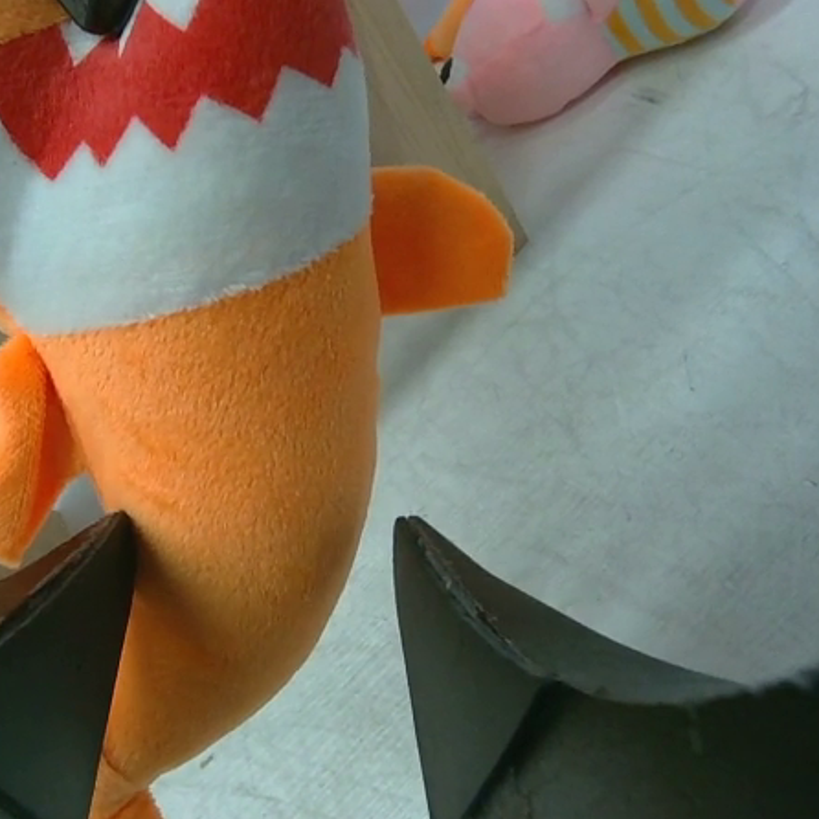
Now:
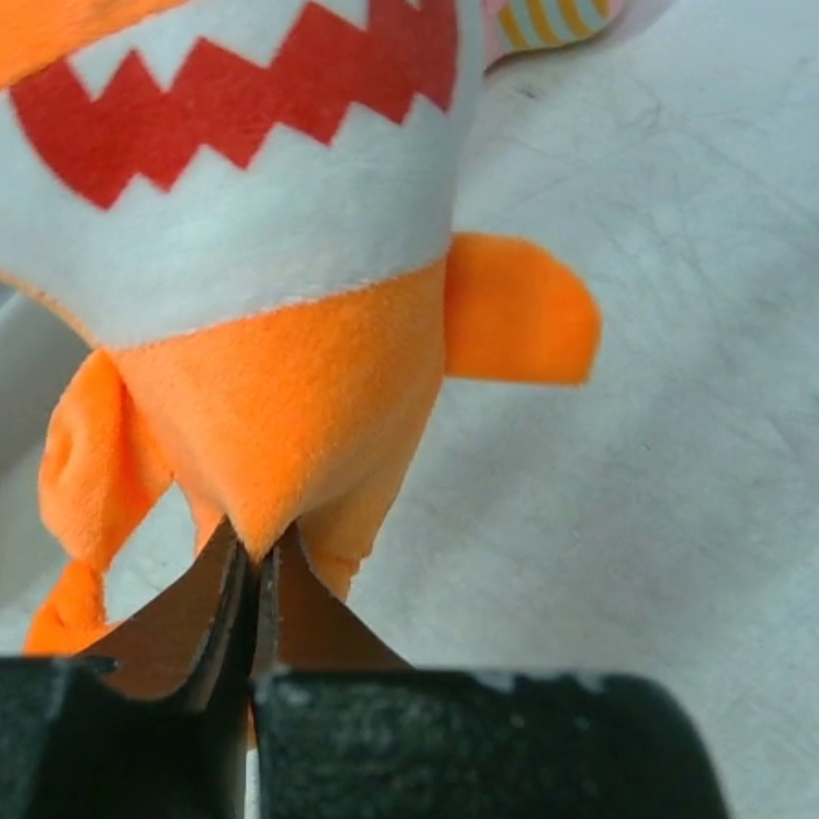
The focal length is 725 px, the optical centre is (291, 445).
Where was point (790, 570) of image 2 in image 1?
out of view
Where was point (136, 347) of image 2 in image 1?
moved
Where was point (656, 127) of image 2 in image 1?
[804, 114]
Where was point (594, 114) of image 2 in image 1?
[726, 111]
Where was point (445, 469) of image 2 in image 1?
[574, 515]
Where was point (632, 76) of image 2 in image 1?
[771, 61]
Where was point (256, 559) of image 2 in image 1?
on the gripper
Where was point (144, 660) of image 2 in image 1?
on the gripper
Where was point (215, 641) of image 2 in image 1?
on the gripper
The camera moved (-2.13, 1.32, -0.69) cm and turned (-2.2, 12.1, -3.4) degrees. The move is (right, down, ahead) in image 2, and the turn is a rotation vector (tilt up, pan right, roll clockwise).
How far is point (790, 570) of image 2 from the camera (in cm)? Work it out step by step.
Same point in image 1: out of view, so can't triangulate
Depth by eye ~ 29.2 cm
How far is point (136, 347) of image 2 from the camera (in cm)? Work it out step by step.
Same point in image 1: it moved, so can't triangulate
Depth by eye ~ 13.2 cm
